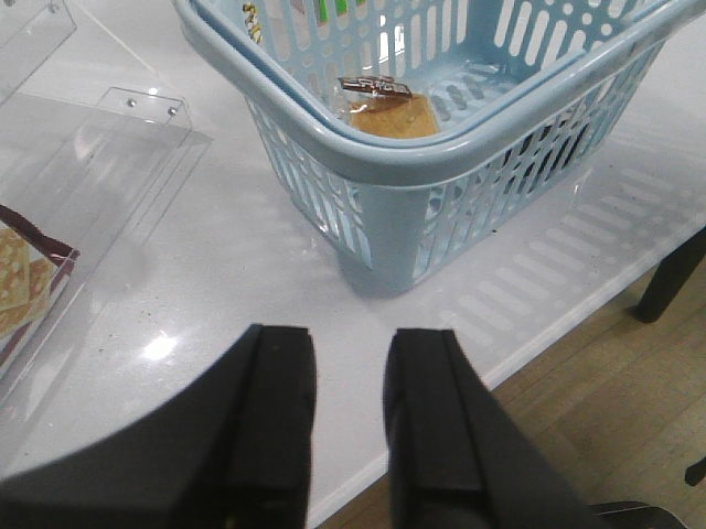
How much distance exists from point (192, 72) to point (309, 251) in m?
0.269

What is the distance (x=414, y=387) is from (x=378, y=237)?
0.243 meters

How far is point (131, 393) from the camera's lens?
375 millimetres

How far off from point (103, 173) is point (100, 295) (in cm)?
13.2

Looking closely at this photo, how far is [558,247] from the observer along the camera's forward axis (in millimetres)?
425

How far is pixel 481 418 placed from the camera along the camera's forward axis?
0.084 metres

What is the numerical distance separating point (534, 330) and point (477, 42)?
0.976ft

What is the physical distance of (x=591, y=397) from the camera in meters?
1.114

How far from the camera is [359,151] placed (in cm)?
24.0

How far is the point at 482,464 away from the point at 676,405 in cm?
124.0

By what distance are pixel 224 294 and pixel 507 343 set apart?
0.213m

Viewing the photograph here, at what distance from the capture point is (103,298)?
16.56 inches

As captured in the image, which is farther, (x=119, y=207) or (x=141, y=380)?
(x=119, y=207)

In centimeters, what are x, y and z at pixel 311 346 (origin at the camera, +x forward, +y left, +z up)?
(10.7, 0.8, -2.1)

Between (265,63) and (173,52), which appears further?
(173,52)

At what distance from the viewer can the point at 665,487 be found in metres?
1.012

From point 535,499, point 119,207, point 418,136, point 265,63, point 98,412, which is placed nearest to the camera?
point 535,499

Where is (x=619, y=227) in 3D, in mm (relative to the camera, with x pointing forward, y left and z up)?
(432, -210, 10)

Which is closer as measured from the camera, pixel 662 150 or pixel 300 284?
pixel 300 284

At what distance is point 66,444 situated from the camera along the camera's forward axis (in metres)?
0.358

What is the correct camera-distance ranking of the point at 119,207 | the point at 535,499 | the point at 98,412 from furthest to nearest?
the point at 119,207 > the point at 98,412 > the point at 535,499

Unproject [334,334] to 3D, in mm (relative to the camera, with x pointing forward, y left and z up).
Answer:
(393, 14, -69)

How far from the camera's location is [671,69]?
533mm
